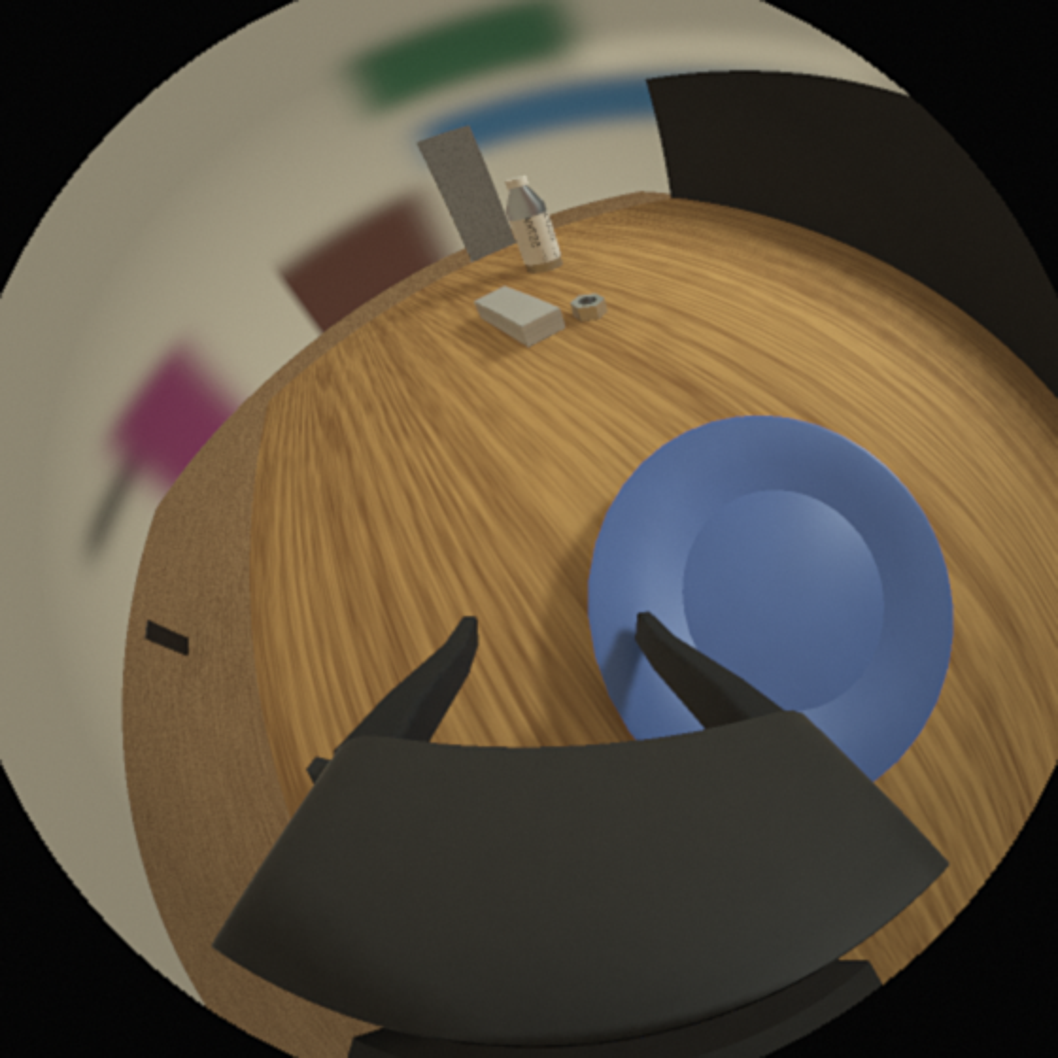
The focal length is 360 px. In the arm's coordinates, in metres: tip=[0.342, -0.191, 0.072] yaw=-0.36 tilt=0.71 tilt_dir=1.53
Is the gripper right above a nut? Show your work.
Nut: pixel (588, 310)
Spot straight below the gripper: (569, 643)
Error right in the image ≈ 0.048 m
Error up in the image ≈ 0.308 m
Image right, in the arm's axes = (cos(yaw), sin(yaw)) = (cos(-0.36), sin(-0.36)) = (0.936, -0.352)
Image up, in the arm's axes = (-sin(yaw), cos(yaw)) = (0.352, 0.936)
Move = error right * image right + error up * image up = 0.048 * (0.936, -0.352) + 0.308 * (0.352, 0.936) = (0.153, 0.271) m
New position = tip + move = (0.342, -0.191) + (0.153, 0.271) = (0.495, 0.080) m
Length of the move = sqrt(0.153^2 + 0.271^2) = 0.311 m
Lined up (within 0.02 m)? 0.311 >= 0.02, so no
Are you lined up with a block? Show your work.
Block: pixel (520, 316)
Spot straight below the gripper: (569, 643)
Error right in the image ≈ -0.019 m
Error up in the image ≈ 0.301 m
Image right, in the arm's axes = (cos(yaw), sin(yaw)) = (cos(-0.36), sin(-0.36)) = (0.936, -0.352)
Image up, in the arm's axes = (-sin(yaw), cos(yaw)) = (0.352, 0.936)
Move = error right * image right + error up * image up = -0.019 * (0.936, -0.352) + 0.301 * (0.352, 0.936) = (0.088, 0.288) m
New position = tip + move = (0.342, -0.191) + (0.088, 0.288) = (0.430, 0.097) m
Length of the move = sqrt(0.088^2 + 0.288^2) = 0.301 m
Lined up (within 0.02 m)? 0.301 >= 0.02, so no
